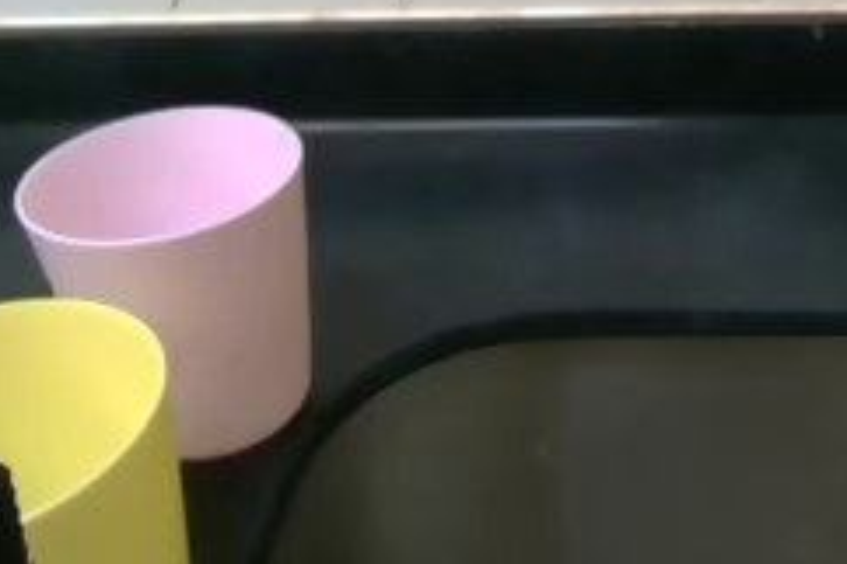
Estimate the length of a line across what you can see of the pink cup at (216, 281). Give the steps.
Real size ≈ 6.5 cm
Edge pixels: (54, 289), (306, 278)
Size in the image = √((306 − 54)² + (289 − 278)²) = 252 px
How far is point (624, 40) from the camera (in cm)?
47.7
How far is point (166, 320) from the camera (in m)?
0.295
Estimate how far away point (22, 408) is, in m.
0.269
